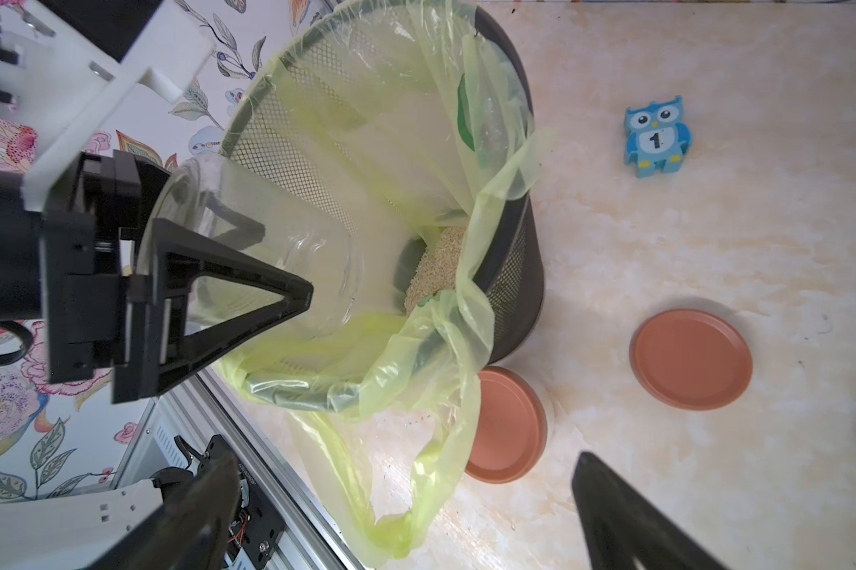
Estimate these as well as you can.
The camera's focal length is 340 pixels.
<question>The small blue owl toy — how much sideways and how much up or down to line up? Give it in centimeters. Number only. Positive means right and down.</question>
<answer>[25.5, -6.0]</answer>
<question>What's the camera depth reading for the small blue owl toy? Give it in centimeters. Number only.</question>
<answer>34.1</answer>
